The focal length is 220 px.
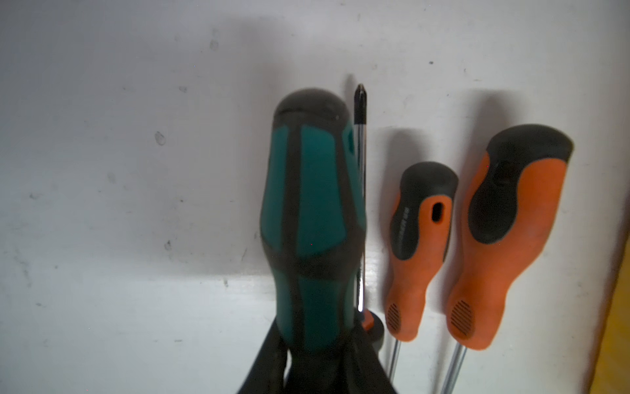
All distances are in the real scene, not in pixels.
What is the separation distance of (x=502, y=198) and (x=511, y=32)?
7.0 centimetres

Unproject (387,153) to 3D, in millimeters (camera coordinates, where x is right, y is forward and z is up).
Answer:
(35, 104, 18)

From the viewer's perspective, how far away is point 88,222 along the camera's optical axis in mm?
104

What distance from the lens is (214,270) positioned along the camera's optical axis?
0.112 m

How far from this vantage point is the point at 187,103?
96 mm

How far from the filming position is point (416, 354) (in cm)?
13.0

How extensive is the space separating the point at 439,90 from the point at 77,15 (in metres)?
0.153

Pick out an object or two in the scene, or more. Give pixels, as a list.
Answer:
- green-and-black screwdriver [313,204]

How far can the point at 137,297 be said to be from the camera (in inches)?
4.44

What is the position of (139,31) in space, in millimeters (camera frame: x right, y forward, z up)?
(-71, 89, 62)

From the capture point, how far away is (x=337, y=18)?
0.302ft

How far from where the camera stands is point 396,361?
0.425 ft

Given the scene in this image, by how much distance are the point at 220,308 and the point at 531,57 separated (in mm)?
188

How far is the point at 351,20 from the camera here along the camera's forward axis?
0.092 meters

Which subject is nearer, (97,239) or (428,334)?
(97,239)

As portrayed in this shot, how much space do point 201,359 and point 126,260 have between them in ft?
0.211

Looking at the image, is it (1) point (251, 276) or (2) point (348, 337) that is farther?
(1) point (251, 276)

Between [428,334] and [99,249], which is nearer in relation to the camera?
[99,249]
